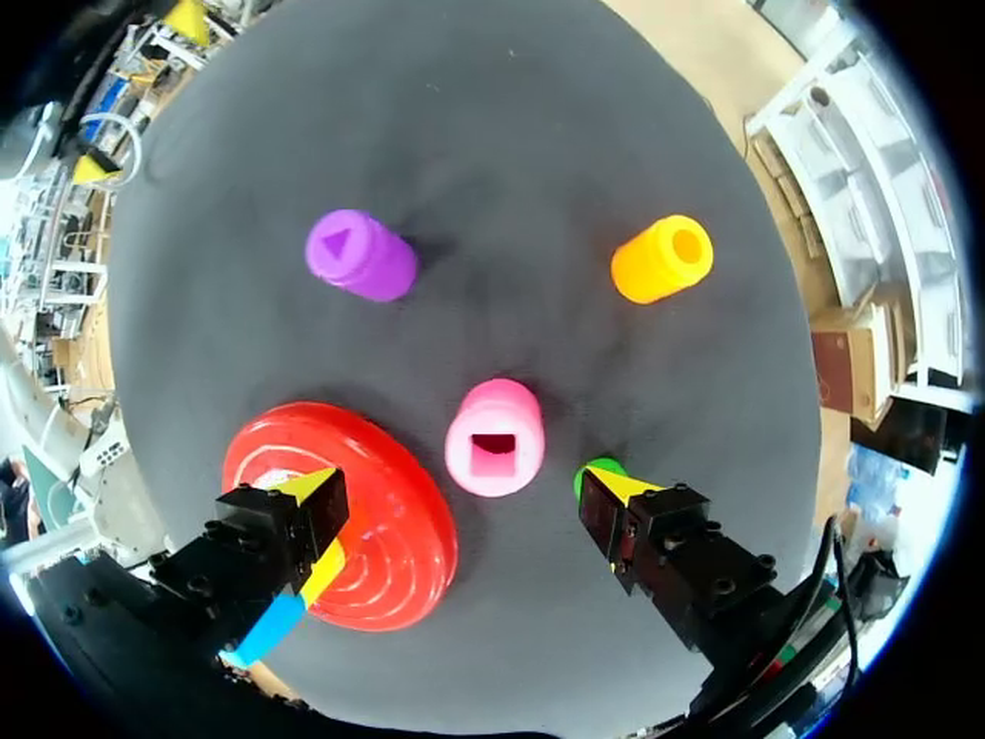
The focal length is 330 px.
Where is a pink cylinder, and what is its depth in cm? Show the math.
Pixel: (494, 442)
Edge pixels: (447, 438), (544, 438)
Span in the image = 544 - 447 = 97 px
Actual span: about 3.5 cm
Distance from the camera = focal length * actual span / span in the image = 330 * 3.5 / 97 = 11.9 cm
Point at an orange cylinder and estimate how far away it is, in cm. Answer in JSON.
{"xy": [671, 254], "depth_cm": 9.9}
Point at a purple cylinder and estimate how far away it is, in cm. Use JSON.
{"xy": [350, 253], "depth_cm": 11.6}
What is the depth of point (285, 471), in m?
0.156
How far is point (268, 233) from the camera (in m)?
0.173
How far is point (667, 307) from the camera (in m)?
0.144
